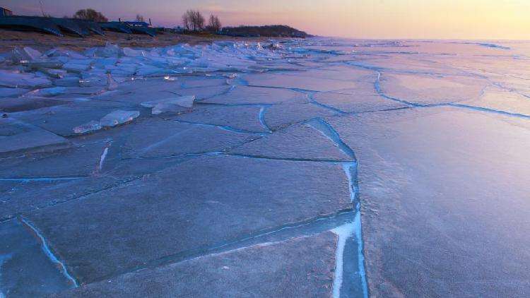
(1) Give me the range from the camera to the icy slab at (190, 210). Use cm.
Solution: 206.1
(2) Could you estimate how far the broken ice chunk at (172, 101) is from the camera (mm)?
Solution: 4259
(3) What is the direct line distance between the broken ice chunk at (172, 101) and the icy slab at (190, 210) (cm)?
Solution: 246.8
